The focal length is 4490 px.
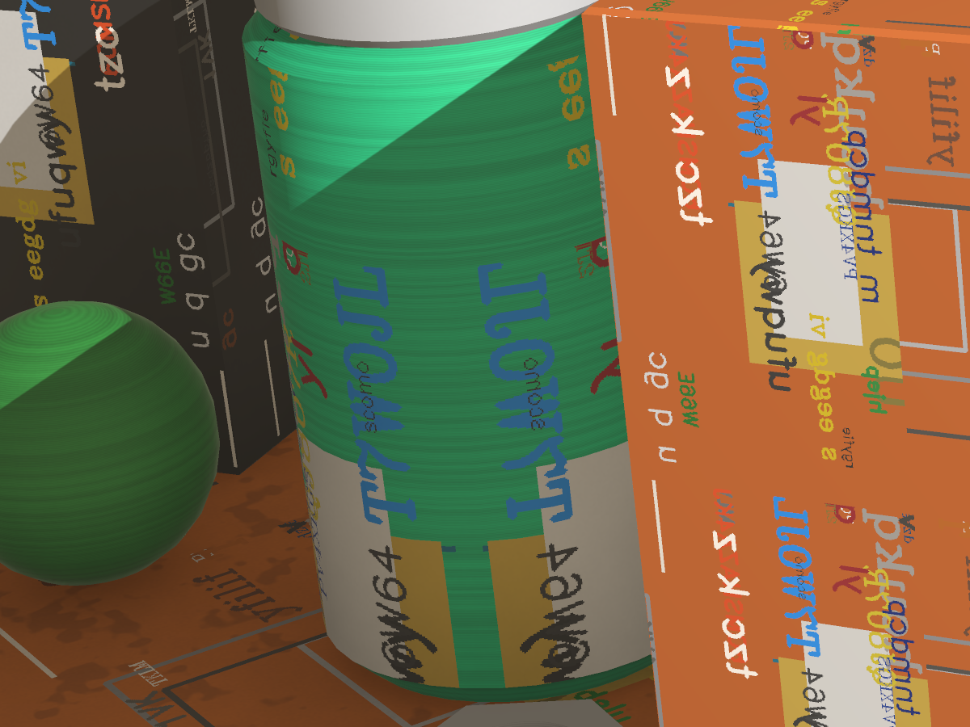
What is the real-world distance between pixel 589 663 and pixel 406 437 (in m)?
0.056

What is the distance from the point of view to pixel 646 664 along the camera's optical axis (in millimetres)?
837

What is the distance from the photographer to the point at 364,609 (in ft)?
2.731

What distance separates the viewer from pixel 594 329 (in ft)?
2.635

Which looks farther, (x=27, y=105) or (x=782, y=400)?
(x=27, y=105)

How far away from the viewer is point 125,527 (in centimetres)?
87.5

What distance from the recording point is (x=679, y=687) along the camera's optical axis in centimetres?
61.6

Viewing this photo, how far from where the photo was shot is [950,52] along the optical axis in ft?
1.821

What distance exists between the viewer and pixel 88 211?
932mm

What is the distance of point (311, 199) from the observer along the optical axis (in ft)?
2.626

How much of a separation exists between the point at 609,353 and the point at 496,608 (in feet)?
0.171

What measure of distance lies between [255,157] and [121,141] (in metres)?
0.030

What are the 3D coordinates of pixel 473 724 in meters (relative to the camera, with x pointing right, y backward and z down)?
(-0.002, -0.782, 0.063)

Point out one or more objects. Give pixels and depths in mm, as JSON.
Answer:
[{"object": "ball", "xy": [99, 443], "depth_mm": 868}]

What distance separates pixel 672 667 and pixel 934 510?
5.1cm

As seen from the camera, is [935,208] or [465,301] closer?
[935,208]

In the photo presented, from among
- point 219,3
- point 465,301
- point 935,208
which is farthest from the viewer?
point 219,3

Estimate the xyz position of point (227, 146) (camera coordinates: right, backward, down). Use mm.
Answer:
(-53, -925, -45)
